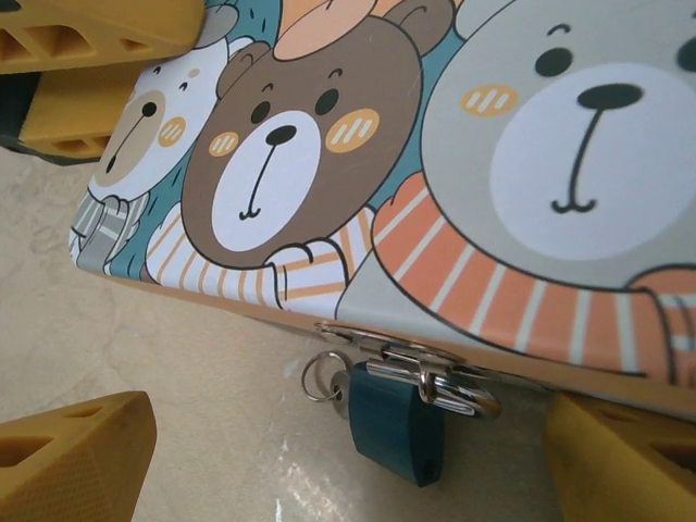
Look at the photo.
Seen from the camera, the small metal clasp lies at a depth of 8 cm.
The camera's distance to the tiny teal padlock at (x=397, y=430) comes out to 9 cm.
